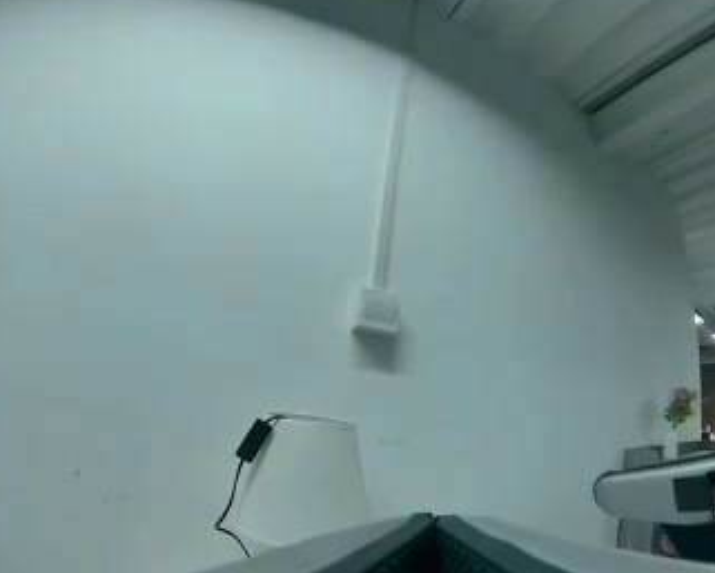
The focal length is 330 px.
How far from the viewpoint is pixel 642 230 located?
4.357 ft

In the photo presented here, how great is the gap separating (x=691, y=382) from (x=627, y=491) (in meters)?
1.999

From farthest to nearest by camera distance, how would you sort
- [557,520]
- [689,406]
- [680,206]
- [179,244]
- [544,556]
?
[680,206], [689,406], [557,520], [179,244], [544,556]

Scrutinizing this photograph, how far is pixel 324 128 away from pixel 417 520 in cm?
87.4

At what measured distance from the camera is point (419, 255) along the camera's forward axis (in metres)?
0.804

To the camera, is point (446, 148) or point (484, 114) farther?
point (484, 114)

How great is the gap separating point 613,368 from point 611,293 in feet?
1.003

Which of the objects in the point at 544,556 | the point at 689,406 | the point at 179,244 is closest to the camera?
the point at 544,556

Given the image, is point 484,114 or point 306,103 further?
point 484,114

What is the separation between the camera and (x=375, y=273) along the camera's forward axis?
2.450 feet

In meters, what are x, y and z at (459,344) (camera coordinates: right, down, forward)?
(0.242, 0.135, 0.767)

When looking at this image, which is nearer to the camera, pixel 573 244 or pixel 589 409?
pixel 589 409

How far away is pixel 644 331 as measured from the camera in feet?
3.629

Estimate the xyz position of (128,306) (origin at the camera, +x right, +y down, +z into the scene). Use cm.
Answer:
(-41.4, 2.1, 57.8)

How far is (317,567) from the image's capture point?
65 millimetres

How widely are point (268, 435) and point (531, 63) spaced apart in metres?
1.711

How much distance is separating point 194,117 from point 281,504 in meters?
0.782

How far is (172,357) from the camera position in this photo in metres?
0.576

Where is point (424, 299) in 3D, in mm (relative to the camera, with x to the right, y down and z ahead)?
(153, 29, 771)

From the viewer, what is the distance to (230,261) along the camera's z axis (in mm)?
661

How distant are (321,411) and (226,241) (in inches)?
14.79

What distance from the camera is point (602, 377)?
0.923 m

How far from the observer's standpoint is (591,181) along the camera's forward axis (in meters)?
1.227
